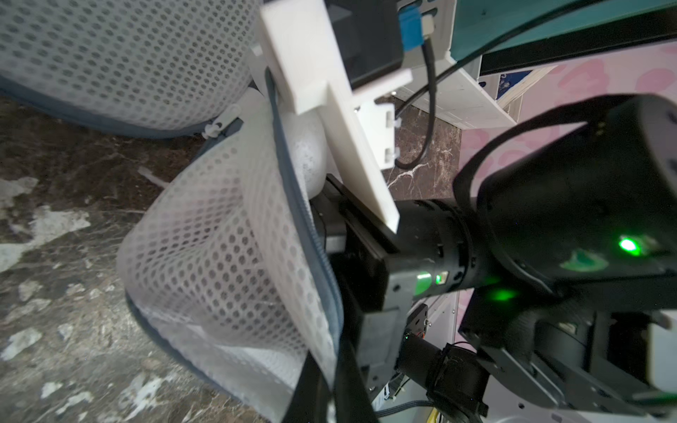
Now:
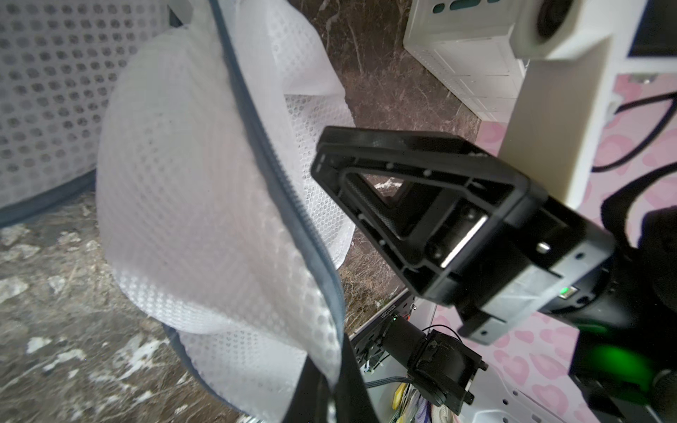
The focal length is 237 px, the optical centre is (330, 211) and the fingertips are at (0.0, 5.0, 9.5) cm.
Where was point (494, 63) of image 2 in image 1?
[445, 81]
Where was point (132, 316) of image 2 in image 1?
[134, 355]
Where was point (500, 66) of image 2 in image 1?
[451, 83]
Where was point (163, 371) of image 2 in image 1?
[168, 409]
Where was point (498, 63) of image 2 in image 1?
[448, 80]
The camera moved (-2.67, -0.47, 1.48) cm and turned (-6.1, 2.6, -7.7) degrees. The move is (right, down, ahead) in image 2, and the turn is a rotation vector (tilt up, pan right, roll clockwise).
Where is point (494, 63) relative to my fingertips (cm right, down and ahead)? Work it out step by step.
In image 1: (445, 81)
Lens distortion: small
Corrected for the turn = (445, 81) rotated by (6.1, -2.6, 7.7) degrees = (457, 67)
Parallax in x = 457 - 494 = -37 px
Pixels from centre = 457 - 330 = 127 px
Depth = (focal length * move right - pixels from centre * move ahead) / parallax = (237 * (-2.67) - 127 * 1.48) / (-37) = (-632.79 - 187.96) / (-37) = -820.75 / (-37) = 22.2 cm
Right of the camera ≈ 15.5 cm
Down from the camera ≈ -13.0 cm
From the fingertips = (right, down, depth) - fingertips = (15.5, -13.0, 22.2) - (0.0, 5.0, 9.5) = (15.5, -18.0, 12.7) cm
Between the fingers? no
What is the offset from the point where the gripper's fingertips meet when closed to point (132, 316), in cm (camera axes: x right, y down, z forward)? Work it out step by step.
In image 1: (134, 355)
Lens distortion: small
Corrected for the turn = (134, 355) rotated by (6.1, -2.6, 7.7) degrees = (110, 300)
Parallax in x = 110 - 132 = -22 px
Pixels from centre = 110 - 330 = -220 px
Depth = (focal length * move right - pixels from centre * move ahead) / parallax = (237 * (-2.67) - (-220) * 1.48) / (-22) = (-632.79 - (-325.6)) / (-22) = -307.19 / (-22) = 14.0 cm
Right of the camera ≈ -11.7 cm
Down from the camera ≈ 5.8 cm
From the fingertips = (right, down, depth) - fingertips = (-11.7, 5.8, 14.0) - (0.0, 5.0, 9.5) = (-11.7, 0.8, 4.5) cm
Between the fingers? no
